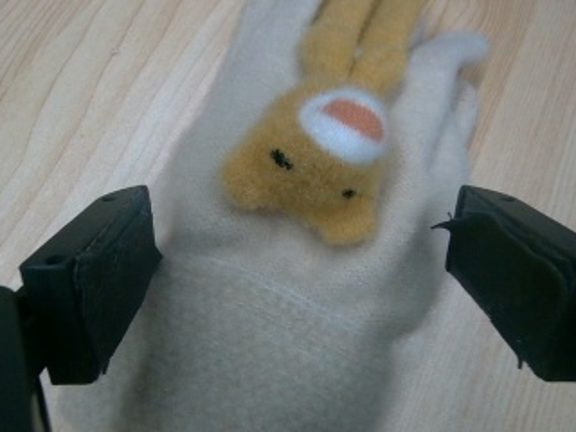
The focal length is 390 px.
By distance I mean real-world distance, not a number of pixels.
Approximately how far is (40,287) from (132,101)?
0.108 m

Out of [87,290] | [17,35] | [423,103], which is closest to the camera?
[87,290]

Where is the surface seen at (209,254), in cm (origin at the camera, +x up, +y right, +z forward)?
(-0.9, -1.8, 8.7)

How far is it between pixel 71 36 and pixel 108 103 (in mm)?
40

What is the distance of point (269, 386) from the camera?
80 mm

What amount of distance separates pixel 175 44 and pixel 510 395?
0.599 ft

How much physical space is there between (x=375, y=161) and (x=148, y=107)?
102mm

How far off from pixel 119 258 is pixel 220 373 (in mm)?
32

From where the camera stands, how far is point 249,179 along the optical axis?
91 millimetres

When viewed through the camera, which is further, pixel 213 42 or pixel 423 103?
pixel 213 42

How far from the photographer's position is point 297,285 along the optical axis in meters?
0.085

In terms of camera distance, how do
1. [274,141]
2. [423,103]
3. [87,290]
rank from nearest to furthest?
[87,290] → [274,141] → [423,103]

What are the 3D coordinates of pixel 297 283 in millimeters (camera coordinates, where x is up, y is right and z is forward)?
(-15, 2, 85)

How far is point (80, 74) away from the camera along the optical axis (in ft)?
0.507

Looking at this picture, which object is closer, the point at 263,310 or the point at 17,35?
the point at 263,310

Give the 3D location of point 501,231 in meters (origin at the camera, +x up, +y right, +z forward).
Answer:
(-0.003, 0.044, 0.081)

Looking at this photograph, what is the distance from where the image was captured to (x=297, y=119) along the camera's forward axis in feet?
0.286

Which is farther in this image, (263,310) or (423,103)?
(423,103)

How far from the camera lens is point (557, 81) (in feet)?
0.585

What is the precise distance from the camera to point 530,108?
0.171 m

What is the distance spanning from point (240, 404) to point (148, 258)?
3.9 centimetres

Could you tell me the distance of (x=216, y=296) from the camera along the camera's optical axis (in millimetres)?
84

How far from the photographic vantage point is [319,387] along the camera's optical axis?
81 mm
